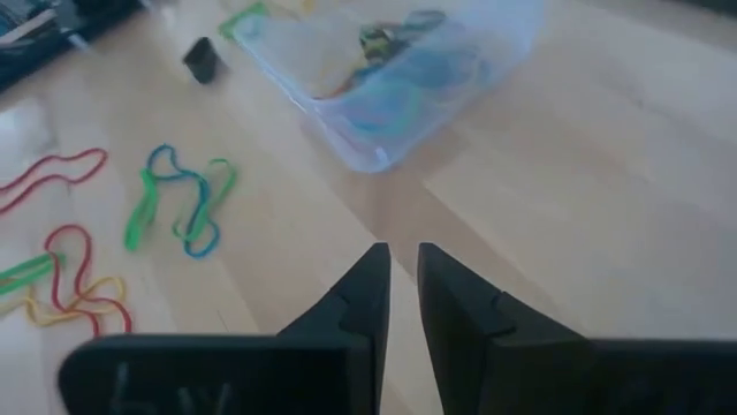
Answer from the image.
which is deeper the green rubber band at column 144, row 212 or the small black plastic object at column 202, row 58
The small black plastic object
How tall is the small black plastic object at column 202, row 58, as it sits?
21 mm
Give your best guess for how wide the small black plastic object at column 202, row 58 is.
34 mm
